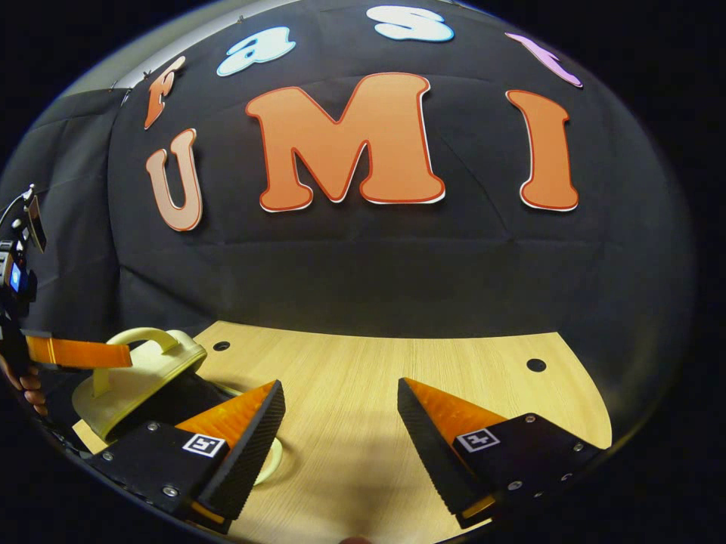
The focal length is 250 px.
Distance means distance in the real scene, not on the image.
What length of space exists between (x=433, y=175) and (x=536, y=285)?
36.4cm

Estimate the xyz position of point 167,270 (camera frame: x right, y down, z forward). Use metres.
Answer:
(-0.593, -0.012, 0.567)

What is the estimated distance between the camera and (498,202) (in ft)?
1.269

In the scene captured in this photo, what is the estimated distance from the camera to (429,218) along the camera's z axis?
1.386ft

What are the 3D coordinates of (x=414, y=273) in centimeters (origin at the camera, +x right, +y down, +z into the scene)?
(10.6, 0.4, 48.8)

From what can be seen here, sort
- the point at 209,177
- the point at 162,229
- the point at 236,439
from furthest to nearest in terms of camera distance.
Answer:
1. the point at 162,229
2. the point at 209,177
3. the point at 236,439

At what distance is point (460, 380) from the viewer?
443 millimetres

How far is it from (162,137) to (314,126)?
49.2 centimetres

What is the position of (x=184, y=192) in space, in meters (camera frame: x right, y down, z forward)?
(-0.435, -0.234, 0.455)

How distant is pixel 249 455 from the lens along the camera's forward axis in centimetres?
6.5

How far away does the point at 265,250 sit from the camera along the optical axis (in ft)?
1.660

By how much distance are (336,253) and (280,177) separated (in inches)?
8.14

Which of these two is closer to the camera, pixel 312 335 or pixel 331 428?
pixel 331 428

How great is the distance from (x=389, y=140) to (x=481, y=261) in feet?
1.021

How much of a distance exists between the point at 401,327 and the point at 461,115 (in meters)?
0.539

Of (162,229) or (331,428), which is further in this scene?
(162,229)

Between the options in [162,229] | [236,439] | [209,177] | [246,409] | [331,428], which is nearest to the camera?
[236,439]

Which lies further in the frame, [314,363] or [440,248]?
[314,363]

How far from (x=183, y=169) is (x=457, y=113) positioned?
622 millimetres

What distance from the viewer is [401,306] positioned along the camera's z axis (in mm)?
540

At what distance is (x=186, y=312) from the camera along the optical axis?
0.643 metres

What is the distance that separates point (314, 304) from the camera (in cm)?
56.9

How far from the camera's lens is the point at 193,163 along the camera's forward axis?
1.375ft
